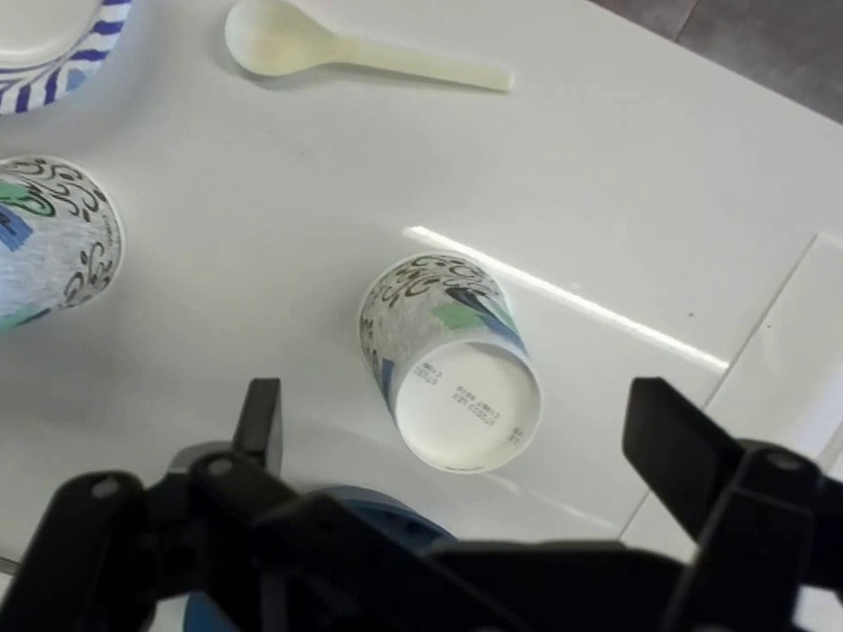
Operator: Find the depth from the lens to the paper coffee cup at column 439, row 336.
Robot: Approx. 26.2 cm.
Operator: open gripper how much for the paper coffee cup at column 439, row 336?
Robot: Approx. 6.1 cm.
